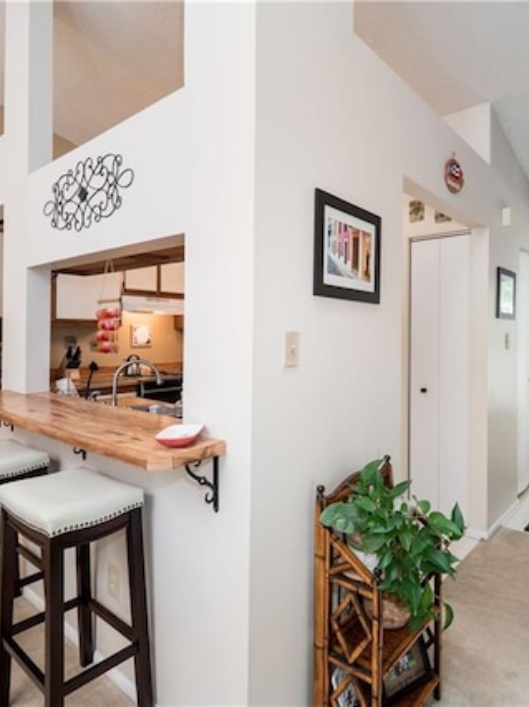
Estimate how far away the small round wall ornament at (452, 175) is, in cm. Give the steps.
Edge pixels: (450, 156), (458, 194)
Real span ≈ 20.5 cm
Span in pixels = √((458 − 450)² + (194 − 156)²) = 39 px
Focal length ≈ 470 px
Depth = focal length × real span / span in pixels = 470 × 20.5 / 39 = 247.1 cm
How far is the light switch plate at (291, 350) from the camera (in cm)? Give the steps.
Edge pixels: (292, 331), (291, 368)
Real span ≈ 11.7 cm
Span in pixels = √((292 − 291)² + (368 − 331)²) = 37 px
Depth = focal length × real span / span in pixels = 470 × 11.7 / 37 = 148.6 cm
